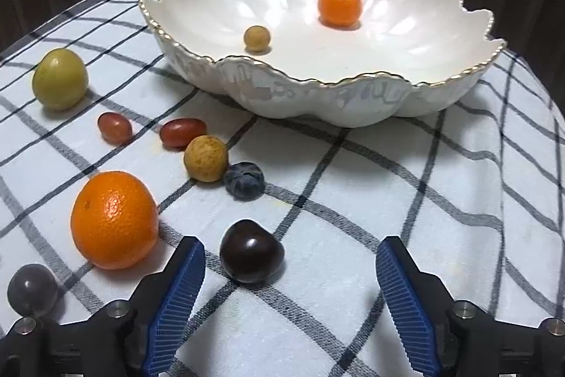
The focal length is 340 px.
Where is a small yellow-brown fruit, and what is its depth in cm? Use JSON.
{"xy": [207, 151], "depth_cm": 17.7}
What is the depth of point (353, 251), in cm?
16.0
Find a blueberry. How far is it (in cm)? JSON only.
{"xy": [244, 179], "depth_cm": 17.8}
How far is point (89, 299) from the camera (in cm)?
13.0
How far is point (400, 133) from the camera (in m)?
0.221
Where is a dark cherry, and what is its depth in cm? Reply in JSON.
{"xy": [253, 254], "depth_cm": 13.8}
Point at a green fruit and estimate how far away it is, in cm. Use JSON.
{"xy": [59, 82], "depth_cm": 20.4}
